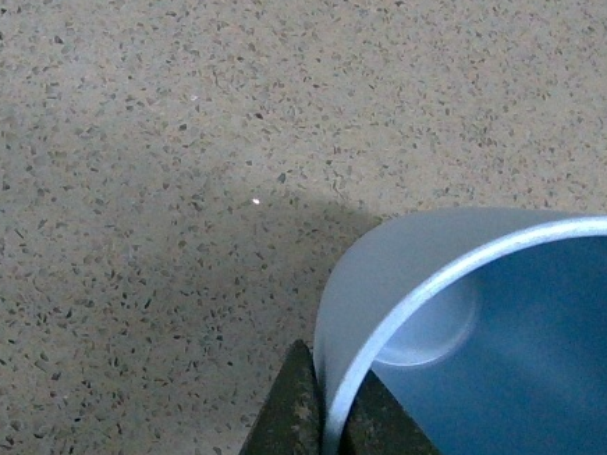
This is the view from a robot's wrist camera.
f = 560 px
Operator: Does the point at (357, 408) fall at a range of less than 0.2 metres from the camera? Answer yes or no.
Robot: Yes
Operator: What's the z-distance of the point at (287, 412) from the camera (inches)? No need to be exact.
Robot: 3 inches
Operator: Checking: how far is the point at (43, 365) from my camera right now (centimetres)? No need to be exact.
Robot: 16 centimetres
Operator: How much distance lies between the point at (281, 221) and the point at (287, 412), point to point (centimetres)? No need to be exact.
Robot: 13 centimetres
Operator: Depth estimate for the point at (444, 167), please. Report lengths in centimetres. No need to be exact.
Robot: 23 centimetres
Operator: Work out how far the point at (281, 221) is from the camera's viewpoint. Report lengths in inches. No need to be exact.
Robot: 8 inches
